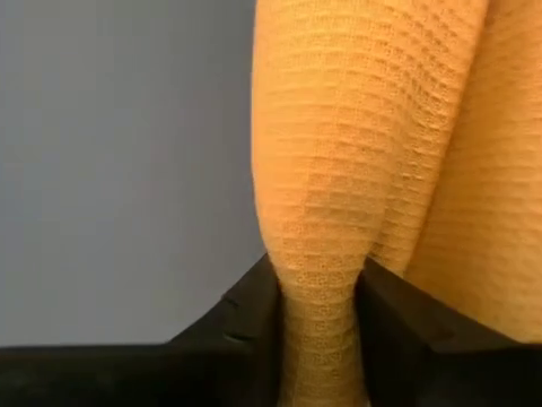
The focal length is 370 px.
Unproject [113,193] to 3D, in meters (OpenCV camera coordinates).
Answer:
(-0.070, -0.004, 0.163)

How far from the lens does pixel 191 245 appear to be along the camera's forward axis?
0.15 meters

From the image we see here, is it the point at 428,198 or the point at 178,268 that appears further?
the point at 178,268

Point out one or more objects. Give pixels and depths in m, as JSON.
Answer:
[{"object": "towel", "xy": [390, 136], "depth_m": 0.087}]

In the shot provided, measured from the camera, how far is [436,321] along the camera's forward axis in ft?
0.22

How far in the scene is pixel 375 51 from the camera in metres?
0.08

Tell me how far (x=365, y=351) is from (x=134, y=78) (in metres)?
0.14

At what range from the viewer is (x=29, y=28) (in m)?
0.18

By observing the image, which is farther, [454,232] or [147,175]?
[147,175]

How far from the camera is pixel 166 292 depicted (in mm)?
154

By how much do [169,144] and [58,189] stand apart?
0.241ft

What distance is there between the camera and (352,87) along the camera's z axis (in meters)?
0.08

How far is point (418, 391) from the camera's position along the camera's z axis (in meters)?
0.06

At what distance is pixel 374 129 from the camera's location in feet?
0.28

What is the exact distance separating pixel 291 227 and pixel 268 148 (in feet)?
0.07

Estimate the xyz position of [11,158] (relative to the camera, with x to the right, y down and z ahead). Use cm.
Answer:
(-13.7, -2.4, 19.4)

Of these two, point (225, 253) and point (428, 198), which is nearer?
point (428, 198)

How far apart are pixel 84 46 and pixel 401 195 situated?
0.15m
